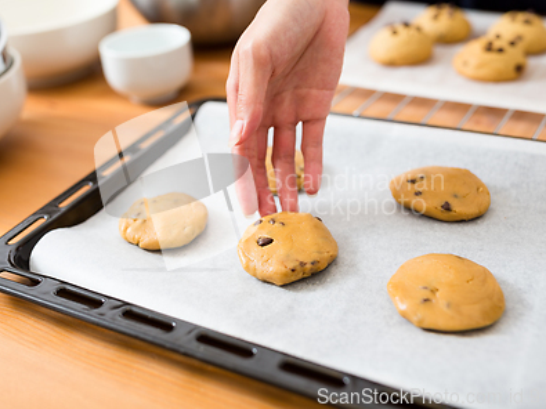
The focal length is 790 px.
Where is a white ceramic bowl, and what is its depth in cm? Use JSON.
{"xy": [57, 26], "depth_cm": 92.5}
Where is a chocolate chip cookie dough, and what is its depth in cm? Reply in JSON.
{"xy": [447, 293], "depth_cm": 59.2}
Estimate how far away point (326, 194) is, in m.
0.73
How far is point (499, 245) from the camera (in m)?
0.65
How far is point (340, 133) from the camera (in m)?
0.80
